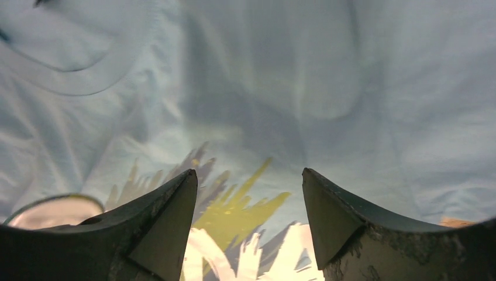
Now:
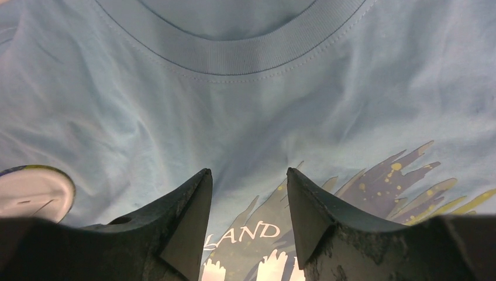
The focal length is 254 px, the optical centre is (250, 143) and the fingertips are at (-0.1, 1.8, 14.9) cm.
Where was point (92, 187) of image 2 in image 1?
[14, 180]
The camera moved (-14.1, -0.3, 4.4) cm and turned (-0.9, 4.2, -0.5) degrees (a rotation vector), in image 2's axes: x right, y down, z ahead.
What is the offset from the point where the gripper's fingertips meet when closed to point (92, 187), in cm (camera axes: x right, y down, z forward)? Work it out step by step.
Same point in image 1: (14, 180)
Lens distortion: small
Without the rotation = (14, 180) rotated by (0.9, -4.2, 0.5) degrees = (-23, 176)
Shift in x = -23 - 92 = -115 px
Pixels from centre = -23 - 250 = -273 px
Depth = (focal length × move right - pixels from centre × move ahead) / shift = (254 × (-14.1) - (-273) × 4.4) / (-115) = (-3581.4 - (-1201.2)) / (-115) = -2380.2 / (-115) = 20.7 cm
Right of the camera = (x - centre x) × depth / focal length = (92 - 250) × 20.7 / 254 = -12.9 cm
Down from the camera = (y - centre y) × depth / focal length = (187 - 143) × 20.7 / 254 = 3.6 cm
From the fingertips = (right, down, depth) - fingertips = (-12.9, 3.6, 20.7) - (-0.1, 1.8, 14.9) = (-12.8, 1.8, 5.8) cm
Between the fingers? no
